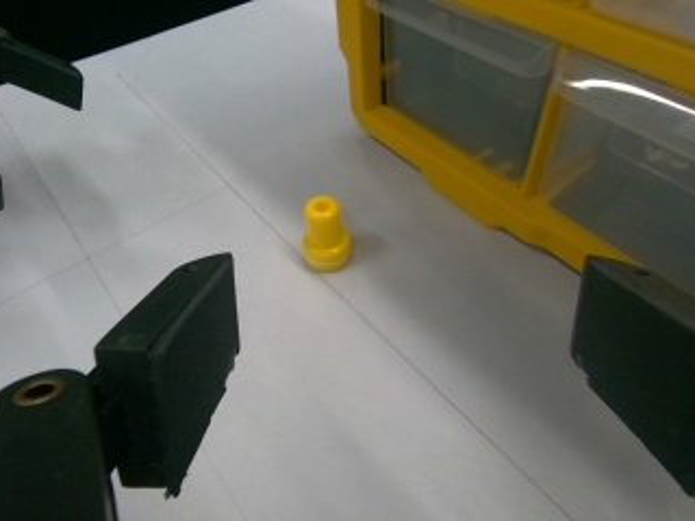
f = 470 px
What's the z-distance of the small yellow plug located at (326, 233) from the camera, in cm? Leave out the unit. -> 23.5
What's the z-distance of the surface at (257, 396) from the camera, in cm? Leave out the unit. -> 21.3
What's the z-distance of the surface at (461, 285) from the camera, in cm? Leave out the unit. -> 24.3
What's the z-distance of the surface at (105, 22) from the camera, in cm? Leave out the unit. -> 50.1
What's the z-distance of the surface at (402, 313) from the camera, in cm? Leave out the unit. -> 23.5
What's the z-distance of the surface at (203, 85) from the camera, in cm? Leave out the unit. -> 38.6
